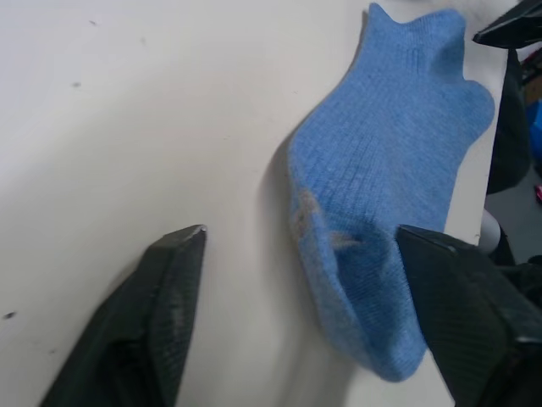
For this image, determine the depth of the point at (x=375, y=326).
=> Maybe 10.1 centimetres.
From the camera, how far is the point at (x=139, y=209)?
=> Somewhere near 9.7 centimetres.
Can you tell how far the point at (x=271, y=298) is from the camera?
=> Approximately 10.0 centimetres.
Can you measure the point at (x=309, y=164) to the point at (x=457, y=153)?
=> I'd say 9.9 centimetres.
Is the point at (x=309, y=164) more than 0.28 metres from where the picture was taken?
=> No.
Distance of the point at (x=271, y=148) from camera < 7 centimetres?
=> No.
